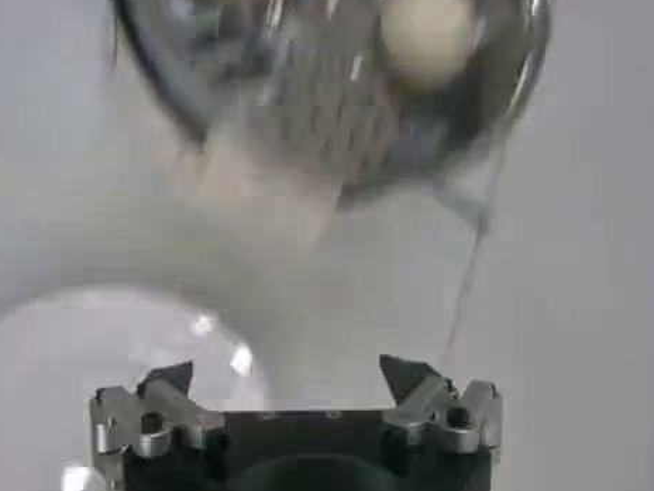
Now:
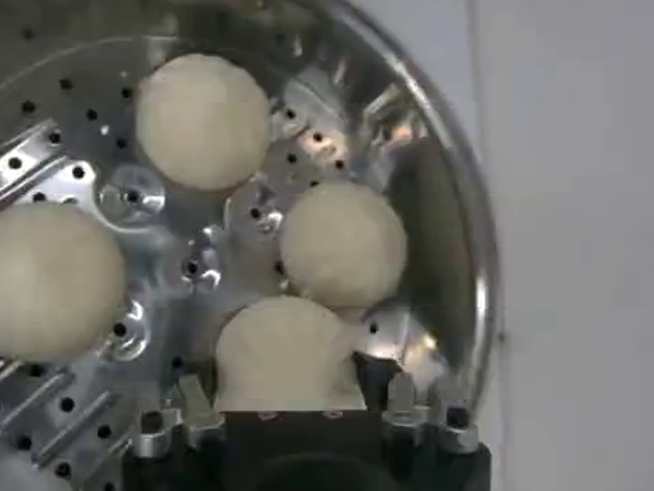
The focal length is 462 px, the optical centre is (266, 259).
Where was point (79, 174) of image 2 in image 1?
out of view
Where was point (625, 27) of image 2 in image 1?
out of view
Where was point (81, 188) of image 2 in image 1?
out of view
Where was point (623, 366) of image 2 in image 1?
[556, 305]
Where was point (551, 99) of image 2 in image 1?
[585, 70]
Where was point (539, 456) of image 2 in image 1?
[473, 335]
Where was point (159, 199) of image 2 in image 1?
out of view
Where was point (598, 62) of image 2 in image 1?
[632, 54]
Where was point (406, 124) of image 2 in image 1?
out of view
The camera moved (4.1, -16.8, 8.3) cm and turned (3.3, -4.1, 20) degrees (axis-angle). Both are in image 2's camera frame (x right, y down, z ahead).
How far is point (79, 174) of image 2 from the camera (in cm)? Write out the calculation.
Same point in image 1: out of view, so can't triangulate
Estimated depth ≈ 25.4 cm
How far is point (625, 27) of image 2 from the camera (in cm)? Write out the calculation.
Same point in image 1: out of view, so can't triangulate
Estimated depth ≈ 48.2 cm
